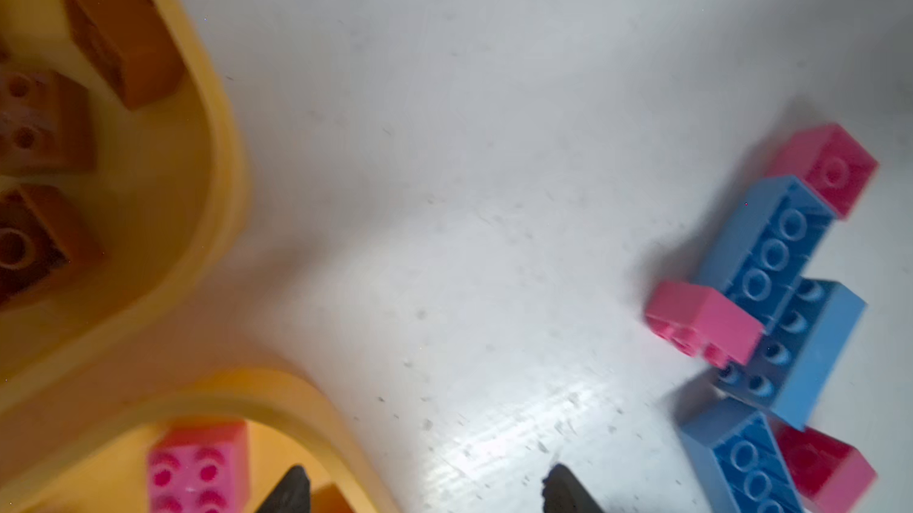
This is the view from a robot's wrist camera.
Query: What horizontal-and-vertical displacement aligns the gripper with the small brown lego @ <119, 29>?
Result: 10.0 centimeters left; 8.9 centimeters up
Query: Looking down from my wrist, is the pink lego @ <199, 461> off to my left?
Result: yes
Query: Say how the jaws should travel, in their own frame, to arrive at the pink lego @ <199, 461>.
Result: 8.4 centimeters left; 4.5 centimeters down; 4.0 centimeters forward
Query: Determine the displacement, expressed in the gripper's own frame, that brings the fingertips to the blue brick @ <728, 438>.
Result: 14.5 centimeters right; 7.4 centimeters down; 7.4 centimeters forward
